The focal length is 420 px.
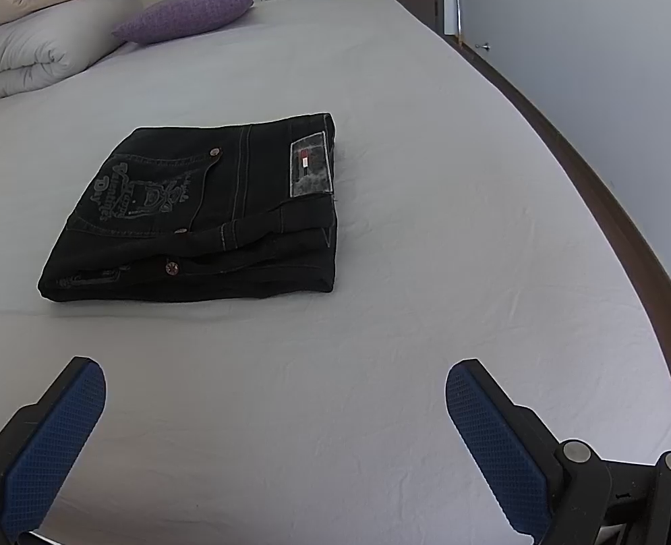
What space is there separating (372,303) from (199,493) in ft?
0.573

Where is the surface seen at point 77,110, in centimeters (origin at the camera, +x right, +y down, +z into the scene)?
(-51.5, -32.7, 68.3)

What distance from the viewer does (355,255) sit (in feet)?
1.112

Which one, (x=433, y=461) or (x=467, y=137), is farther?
(x=467, y=137)

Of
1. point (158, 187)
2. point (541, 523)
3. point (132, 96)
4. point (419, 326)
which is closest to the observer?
point (541, 523)

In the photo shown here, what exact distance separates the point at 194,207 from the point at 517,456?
34.2 cm

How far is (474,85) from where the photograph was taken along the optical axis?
0.593m

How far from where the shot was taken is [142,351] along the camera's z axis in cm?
27.6

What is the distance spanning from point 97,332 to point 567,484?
0.320 metres

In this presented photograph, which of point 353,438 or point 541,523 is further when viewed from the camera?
point 353,438

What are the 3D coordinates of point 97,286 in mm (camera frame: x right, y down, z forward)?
(-187, 13, 293)

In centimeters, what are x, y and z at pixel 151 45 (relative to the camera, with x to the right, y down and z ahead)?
(-54.1, -68.5, 103.7)

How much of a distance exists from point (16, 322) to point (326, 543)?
12.37 inches

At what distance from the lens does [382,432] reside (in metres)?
0.233

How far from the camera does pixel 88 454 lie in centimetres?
21.5

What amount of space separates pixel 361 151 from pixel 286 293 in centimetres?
21.6

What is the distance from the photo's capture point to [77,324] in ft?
0.960

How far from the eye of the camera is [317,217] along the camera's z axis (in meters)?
0.315

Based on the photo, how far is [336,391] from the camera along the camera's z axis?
25.3 centimetres

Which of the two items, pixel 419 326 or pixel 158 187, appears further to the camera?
pixel 158 187

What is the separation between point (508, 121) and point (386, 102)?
0.563 ft

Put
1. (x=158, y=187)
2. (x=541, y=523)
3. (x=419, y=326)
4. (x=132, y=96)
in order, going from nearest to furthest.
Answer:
(x=541, y=523)
(x=419, y=326)
(x=158, y=187)
(x=132, y=96)

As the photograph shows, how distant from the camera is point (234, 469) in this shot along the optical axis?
0.711ft
